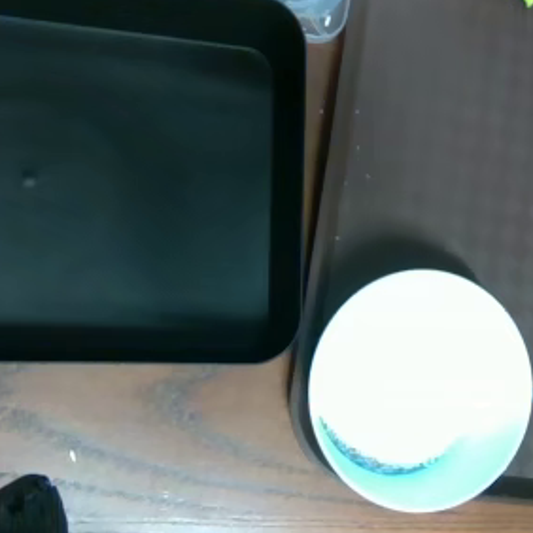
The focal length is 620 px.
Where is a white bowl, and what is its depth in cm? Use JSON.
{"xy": [422, 373], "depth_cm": 34.3}
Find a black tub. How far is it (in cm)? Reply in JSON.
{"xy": [10, 125], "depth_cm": 30.8}
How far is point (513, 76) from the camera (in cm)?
38.5
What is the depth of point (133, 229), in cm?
32.0
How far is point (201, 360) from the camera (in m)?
0.323
